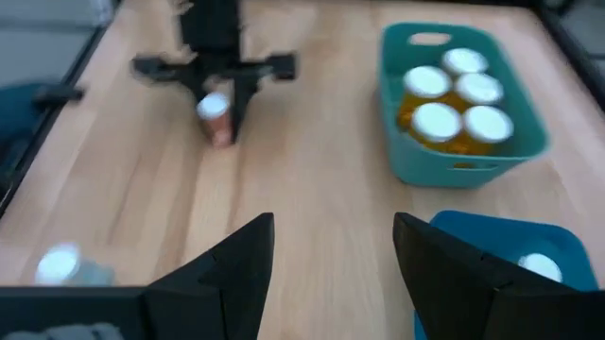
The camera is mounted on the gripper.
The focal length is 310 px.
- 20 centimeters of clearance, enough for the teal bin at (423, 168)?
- yep
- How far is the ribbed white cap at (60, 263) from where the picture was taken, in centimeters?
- 22 centimeters
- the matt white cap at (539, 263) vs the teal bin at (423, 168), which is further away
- the teal bin
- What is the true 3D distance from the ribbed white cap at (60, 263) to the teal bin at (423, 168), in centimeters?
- 31 centimeters
